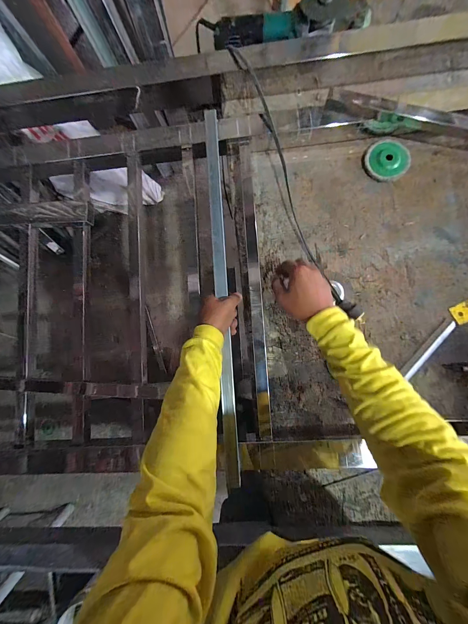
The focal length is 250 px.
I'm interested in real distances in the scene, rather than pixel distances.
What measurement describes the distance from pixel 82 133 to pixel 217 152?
3.315 ft

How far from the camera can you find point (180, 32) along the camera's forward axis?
119.0 cm

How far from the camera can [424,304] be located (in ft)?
1.73

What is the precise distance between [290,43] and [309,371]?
72.3 cm

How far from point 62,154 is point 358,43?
1247 millimetres

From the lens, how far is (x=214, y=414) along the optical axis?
14.11 inches

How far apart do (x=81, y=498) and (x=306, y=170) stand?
1.91 metres

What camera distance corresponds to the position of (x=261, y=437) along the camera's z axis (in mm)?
482

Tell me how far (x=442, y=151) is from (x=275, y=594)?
811 millimetres

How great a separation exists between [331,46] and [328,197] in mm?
340

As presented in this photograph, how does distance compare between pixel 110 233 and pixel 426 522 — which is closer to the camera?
pixel 426 522

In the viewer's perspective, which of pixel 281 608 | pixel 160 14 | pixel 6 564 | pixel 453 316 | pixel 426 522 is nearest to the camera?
pixel 281 608

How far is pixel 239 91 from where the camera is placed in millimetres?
602

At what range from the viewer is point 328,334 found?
374mm

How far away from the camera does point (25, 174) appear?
1.19 metres

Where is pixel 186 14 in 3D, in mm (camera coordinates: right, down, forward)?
(-216, -1366, 1147)

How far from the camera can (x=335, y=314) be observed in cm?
38.4

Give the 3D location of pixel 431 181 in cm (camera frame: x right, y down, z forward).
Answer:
(43.2, -28.7, 54.8)

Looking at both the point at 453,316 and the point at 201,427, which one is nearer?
the point at 201,427

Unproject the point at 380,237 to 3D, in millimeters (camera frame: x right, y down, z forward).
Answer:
(323, -166, 552)

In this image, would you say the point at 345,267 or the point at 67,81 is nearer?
the point at 345,267

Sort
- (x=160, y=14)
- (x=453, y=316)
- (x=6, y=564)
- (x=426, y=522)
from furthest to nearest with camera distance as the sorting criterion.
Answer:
(x=6, y=564) > (x=160, y=14) > (x=453, y=316) > (x=426, y=522)

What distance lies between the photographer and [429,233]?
54.9 centimetres
